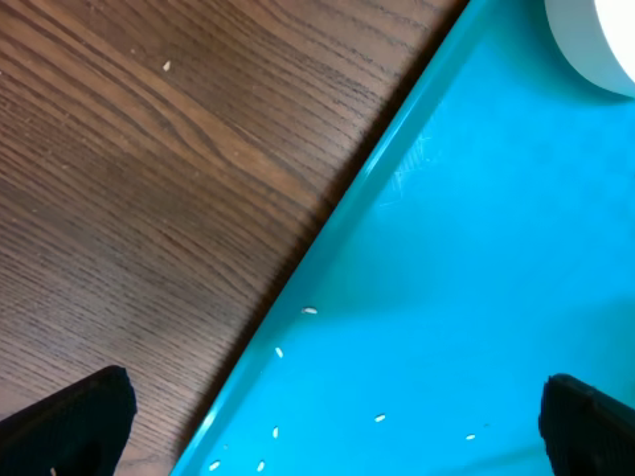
Along the tool's pointing axis, how far past the tip is the teal tray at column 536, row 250? -> 4.7 inches
How far must the arm move sideways so the gripper is aligned with the teal tray? -> right: 3.9 inches
